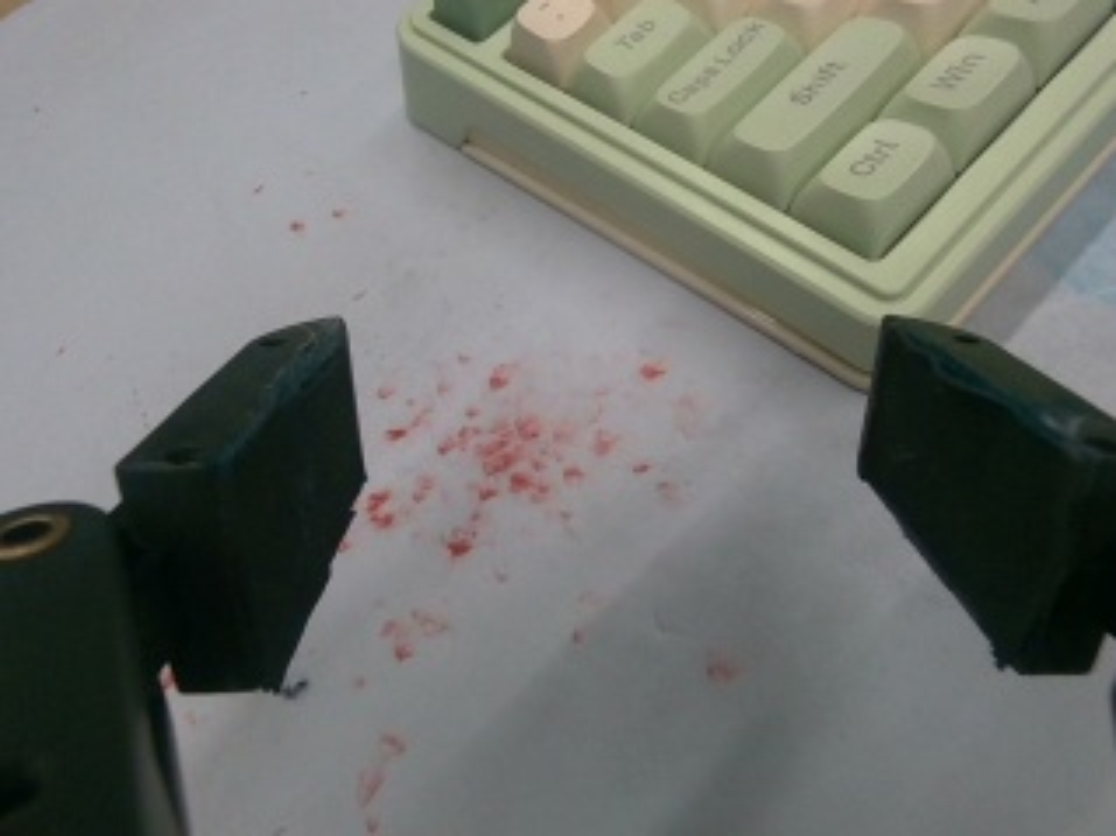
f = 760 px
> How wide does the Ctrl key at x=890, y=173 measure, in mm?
23 millimeters
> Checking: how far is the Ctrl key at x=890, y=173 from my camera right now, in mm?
123 millimeters
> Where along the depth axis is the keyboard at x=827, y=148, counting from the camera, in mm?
132 millimeters
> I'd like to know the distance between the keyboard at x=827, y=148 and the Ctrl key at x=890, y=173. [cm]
1.4 centimeters
